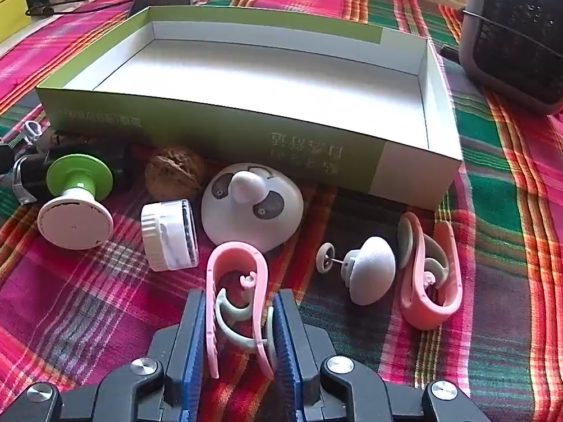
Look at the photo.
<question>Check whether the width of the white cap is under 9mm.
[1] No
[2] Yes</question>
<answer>1</answer>
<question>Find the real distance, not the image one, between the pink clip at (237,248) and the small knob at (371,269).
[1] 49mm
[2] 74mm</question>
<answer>1</answer>
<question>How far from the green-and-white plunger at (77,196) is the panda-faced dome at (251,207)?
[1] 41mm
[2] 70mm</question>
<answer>2</answer>
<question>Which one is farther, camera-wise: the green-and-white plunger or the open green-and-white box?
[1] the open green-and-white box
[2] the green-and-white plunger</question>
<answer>1</answer>
